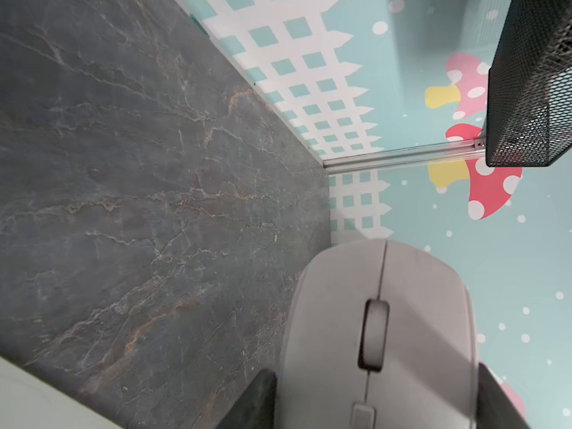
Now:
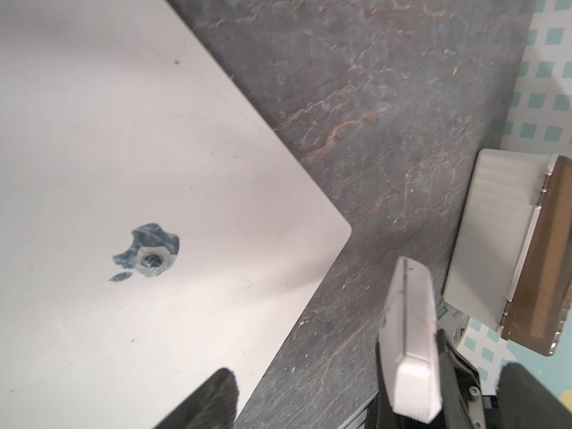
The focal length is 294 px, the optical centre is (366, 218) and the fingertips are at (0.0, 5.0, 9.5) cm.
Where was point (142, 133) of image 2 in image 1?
out of view
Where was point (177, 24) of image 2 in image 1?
out of view
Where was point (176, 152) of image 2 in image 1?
out of view
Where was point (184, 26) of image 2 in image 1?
out of view
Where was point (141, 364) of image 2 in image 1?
out of view
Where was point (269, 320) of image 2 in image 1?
out of view
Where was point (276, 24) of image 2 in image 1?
[40, 232]
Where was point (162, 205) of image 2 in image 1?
out of view
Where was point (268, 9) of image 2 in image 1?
[28, 217]
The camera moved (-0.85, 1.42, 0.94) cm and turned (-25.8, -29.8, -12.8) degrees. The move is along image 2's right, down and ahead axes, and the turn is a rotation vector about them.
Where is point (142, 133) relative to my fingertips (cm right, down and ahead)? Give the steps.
Match in image 1: out of view, so can't triangulate
Estimated depth ≈ 16.2 cm
Right of the camera ≈ -12.4 cm
Down from the camera ≈ -4.4 cm
From the fingertips = (right, down, depth) − fingertips = (-12.4, -4.4, 16.2) − (0.0, 5.0, 9.5) = (-12.4, -9.4, 6.7) cm
Is that point where the fingertips would close? no
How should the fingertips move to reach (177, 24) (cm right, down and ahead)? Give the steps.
Match in image 1: out of view, so can't triangulate
Estimated depth ≈ 16.1 cm
Right of the camera ≈ -10.4 cm
Down from the camera ≈ -10.0 cm
From the fingertips = (right, down, depth) − fingertips = (-10.4, -10.0, 16.1) − (0.0, 5.0, 9.5) = (-10.4, -15.0, 6.6) cm
Is that point where the fingertips would close? no
